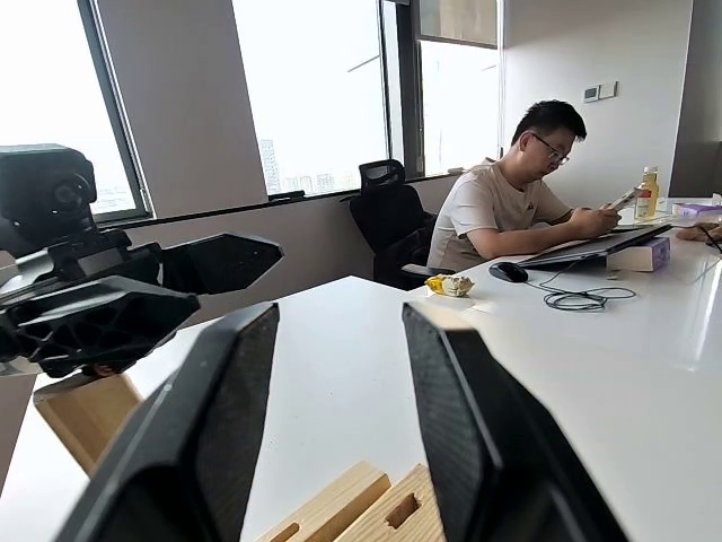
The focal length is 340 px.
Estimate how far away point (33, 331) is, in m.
0.133
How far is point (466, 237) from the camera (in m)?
1.064
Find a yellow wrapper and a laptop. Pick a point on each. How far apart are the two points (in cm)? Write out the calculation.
Yellow wrapper: pixel (445, 285), depth ≈ 70.4 cm
Laptop: pixel (635, 237), depth ≈ 73.0 cm
Gap across the image ≈ 42.5 cm
Depth gap = 73.0 − 70.4 = 2.6 cm
Straight-line distance = √(gap across the image² + depth gap²) = √(42.5² + 2.6²) = 42.6 cm
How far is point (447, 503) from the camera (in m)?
0.069
